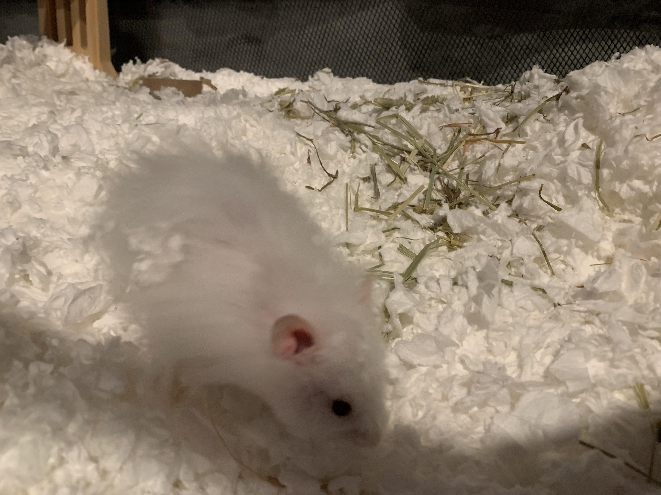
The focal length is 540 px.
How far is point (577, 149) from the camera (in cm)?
22.9
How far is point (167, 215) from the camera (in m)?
0.199
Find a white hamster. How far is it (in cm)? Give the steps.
Position in the image: (250, 294)
Edges: (135, 168), (379, 439)
Apparent size = √((379 − 135)² + (439 − 168)²) = 365 px
Actual size ≈ 12.5 cm
Distance from the camera = focal length × actual size / apparent size = 540 × 12.5 / 365 = 18.5 cm
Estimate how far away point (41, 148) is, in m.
0.244
